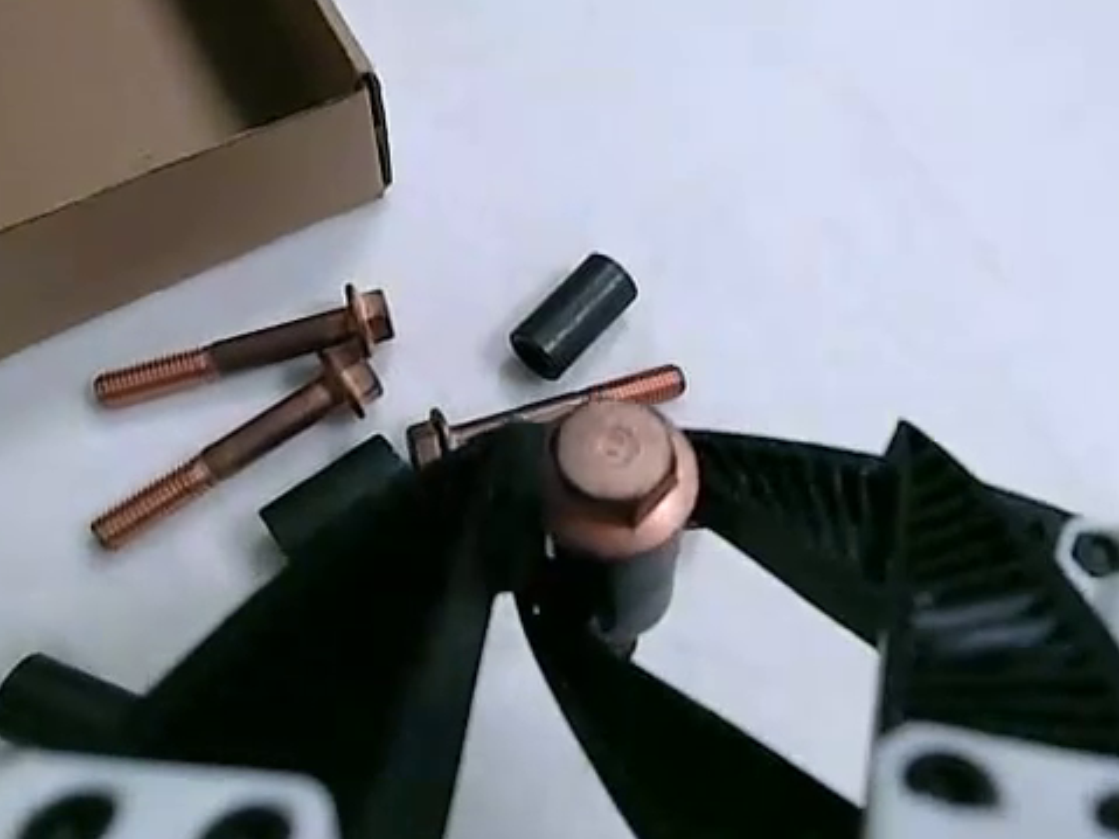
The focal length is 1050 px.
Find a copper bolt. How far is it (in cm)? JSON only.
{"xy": [356, 326], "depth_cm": 26.8}
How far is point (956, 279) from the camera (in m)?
0.315
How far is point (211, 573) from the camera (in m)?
0.254
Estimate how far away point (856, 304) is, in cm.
30.7
